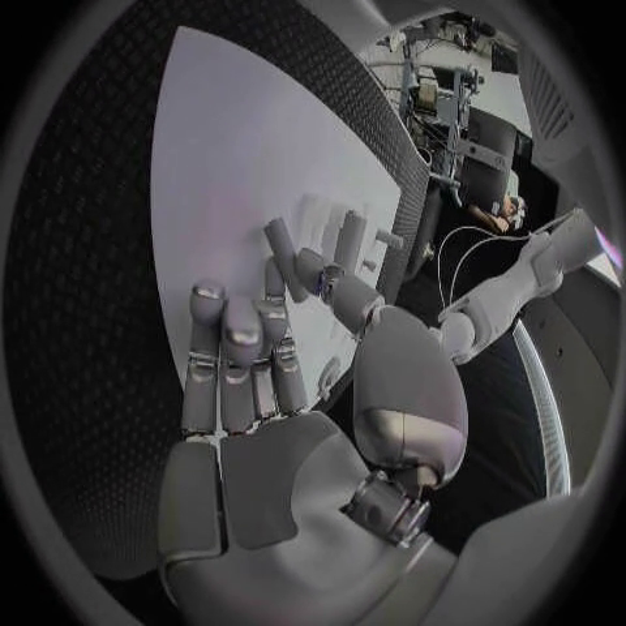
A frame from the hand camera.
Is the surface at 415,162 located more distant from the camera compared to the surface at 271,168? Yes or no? yes
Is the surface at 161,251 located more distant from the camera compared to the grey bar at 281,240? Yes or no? no
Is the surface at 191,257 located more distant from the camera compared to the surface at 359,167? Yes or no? no
